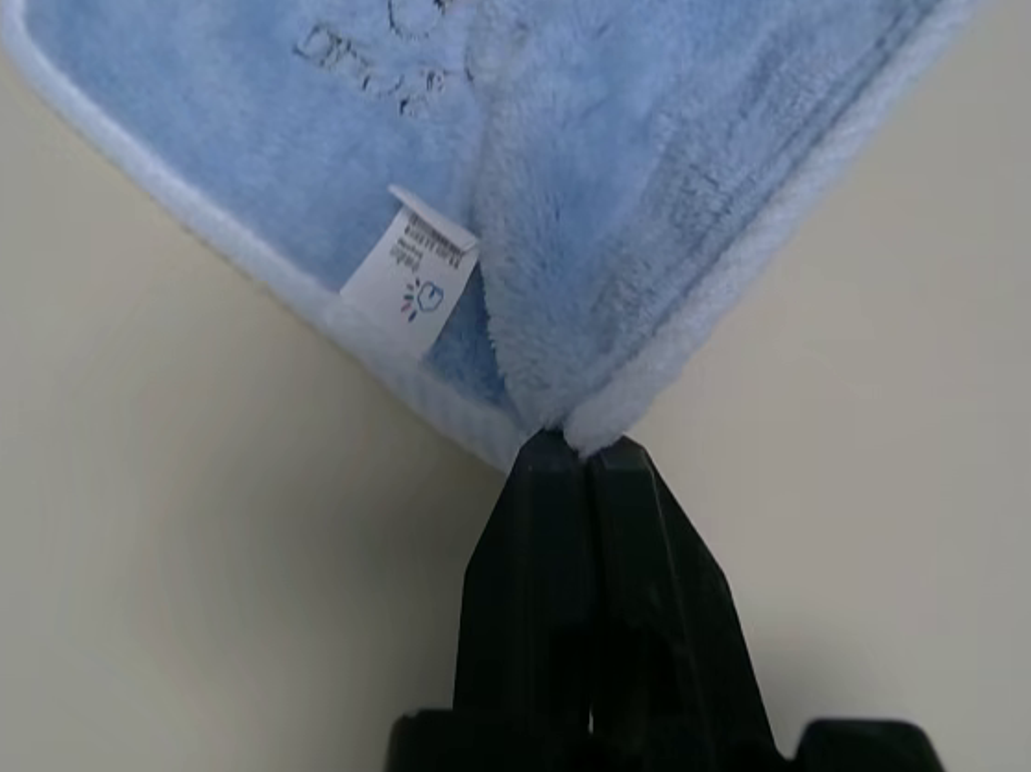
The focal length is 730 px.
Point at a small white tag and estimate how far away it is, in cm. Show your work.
Pixel: (407, 272)
Opposite edges: (382, 328), (439, 214)
Size in pixels = √((439 − 382)² + (328 − 214)²) = 127 px
Physical size ≈ 2.4 cm
Depth = focal length × physical size / size in pixels = 730 × 2.4 / 127 = 13.8 cm
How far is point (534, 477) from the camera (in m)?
0.094
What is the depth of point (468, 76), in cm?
14.5
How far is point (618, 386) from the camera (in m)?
0.112
